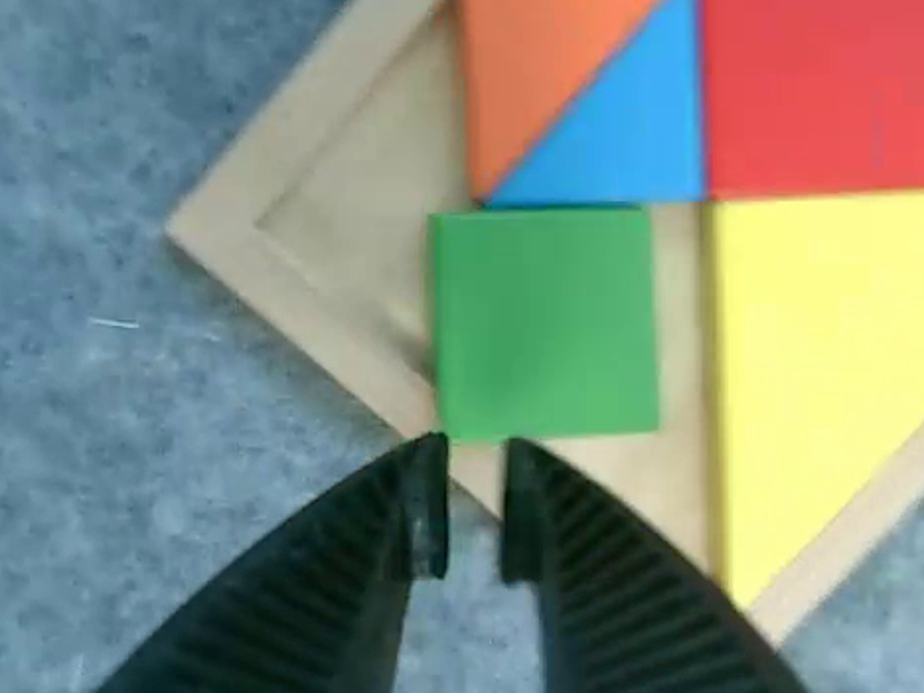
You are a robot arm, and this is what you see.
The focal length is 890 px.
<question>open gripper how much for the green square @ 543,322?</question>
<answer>Around 35 mm</answer>
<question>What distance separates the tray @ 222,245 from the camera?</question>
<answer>Around 141 mm</answer>
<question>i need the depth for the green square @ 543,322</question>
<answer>Around 142 mm</answer>
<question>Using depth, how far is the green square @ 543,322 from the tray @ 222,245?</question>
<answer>Around 52 mm</answer>
